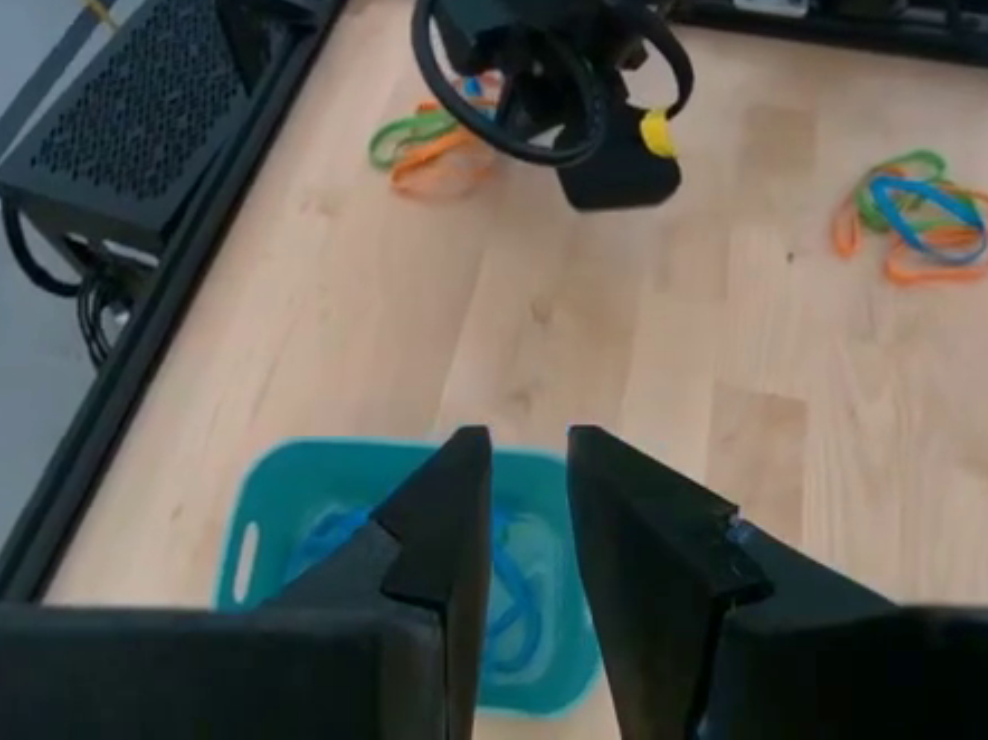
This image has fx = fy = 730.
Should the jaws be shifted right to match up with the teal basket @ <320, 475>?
no
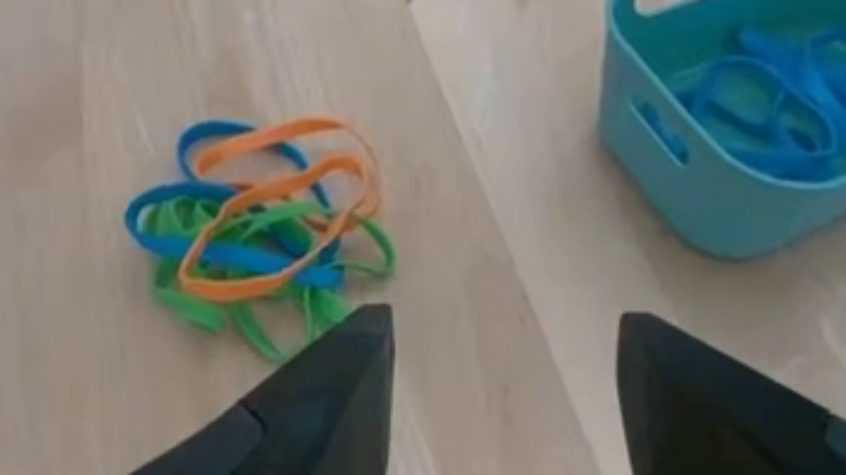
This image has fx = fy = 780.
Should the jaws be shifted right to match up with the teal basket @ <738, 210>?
yes
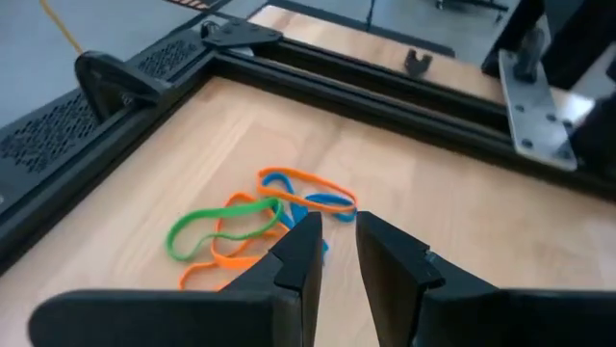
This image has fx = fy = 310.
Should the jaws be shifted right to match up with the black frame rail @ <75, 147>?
no
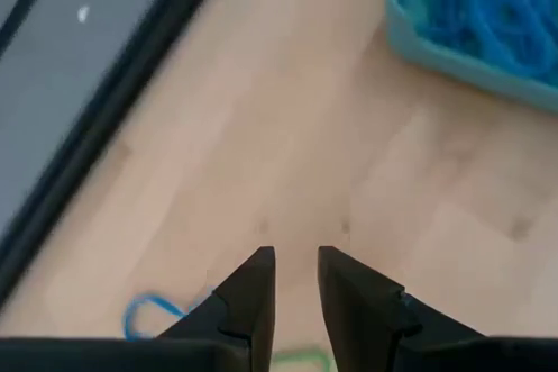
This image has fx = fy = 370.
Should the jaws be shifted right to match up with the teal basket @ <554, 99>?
yes
